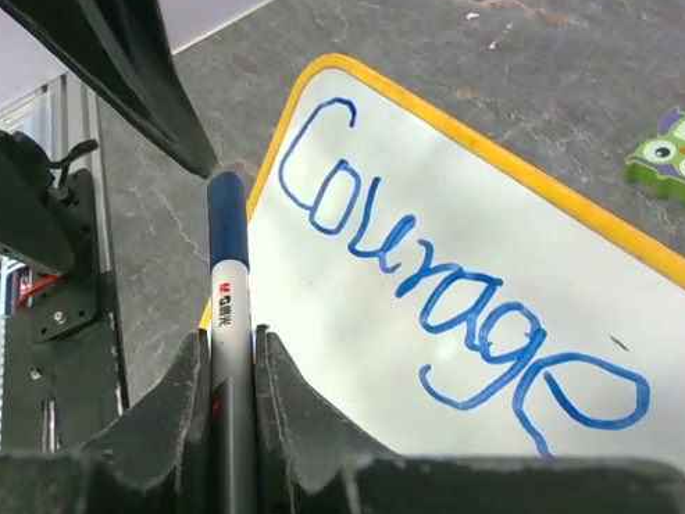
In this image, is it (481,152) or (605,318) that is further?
(481,152)

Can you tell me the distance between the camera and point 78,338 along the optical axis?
485 mm

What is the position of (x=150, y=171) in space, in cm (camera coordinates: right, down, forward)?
(-19.1, -8.6, 58.0)

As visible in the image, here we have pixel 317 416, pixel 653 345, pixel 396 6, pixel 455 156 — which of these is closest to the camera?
pixel 317 416

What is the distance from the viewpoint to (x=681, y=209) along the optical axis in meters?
0.41

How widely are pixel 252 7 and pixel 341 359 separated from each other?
2.005ft

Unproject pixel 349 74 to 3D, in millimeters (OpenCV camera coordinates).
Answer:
(2, -76, 257)

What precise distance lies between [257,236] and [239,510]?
21.1 centimetres

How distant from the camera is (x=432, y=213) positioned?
0.23 metres

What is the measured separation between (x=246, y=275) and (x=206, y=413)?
0.06 meters

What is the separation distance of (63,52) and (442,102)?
0.43 m

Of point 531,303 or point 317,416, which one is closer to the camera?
point 317,416

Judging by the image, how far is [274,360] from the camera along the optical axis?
0.12 m

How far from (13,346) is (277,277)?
34.4cm

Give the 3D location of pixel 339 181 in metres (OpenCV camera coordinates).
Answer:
(-0.002, -0.032, 0.260)

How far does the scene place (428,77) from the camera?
21.10 inches

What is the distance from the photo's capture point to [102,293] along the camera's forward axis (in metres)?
0.51

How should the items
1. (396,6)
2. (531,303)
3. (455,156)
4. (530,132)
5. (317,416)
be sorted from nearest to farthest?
(317,416), (531,303), (455,156), (530,132), (396,6)

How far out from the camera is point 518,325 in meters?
0.20

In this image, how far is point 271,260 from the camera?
29.1 cm

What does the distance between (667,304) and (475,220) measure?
63 mm

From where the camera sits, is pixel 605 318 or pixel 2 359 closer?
pixel 605 318

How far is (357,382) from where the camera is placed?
0.25 metres
